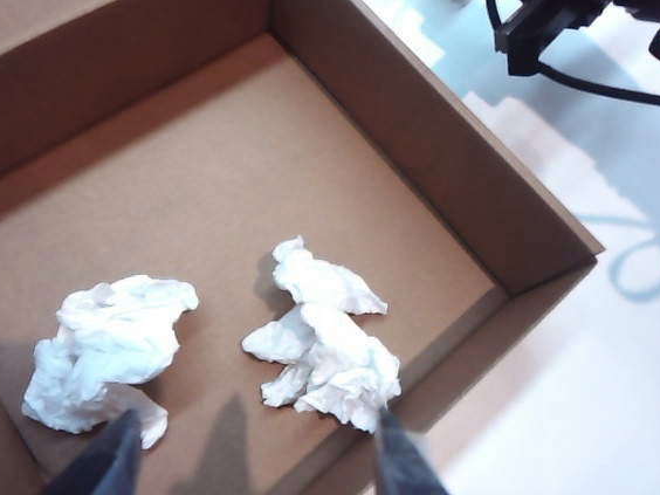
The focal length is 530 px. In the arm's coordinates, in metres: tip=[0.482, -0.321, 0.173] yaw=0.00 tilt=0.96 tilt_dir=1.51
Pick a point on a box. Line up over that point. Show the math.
Box: pixel (160, 105)
Where the gripper would land: (254, 451)
Gap right in the image ≈ -0.055 m
Gap up in the image ≈ 0.149 m
Image right, in the arm's axes = (cos(yaw), sin(yaw)) = (cos(0.00), sin(0.00)) = (1.000, 0.000)
Image up, in the arm's axes = (-sin(yaw), cos(yaw)) = (0.000, 1.000)
Move = gap right × image right + gap up × image up = -0.055 × (1.000, 0.000) + 0.149 × (0.000, 1.000) = (-0.055, 0.149) m
Target = tip + move = (0.482, -0.321) + (-0.055, 0.149) = (0.427, -0.172) m
Distance to move = √((-0.055)² + 0.149²) = 0.159 m
Already lined up (within 0.02 m)? 0.159 ≥ 0.02, so no
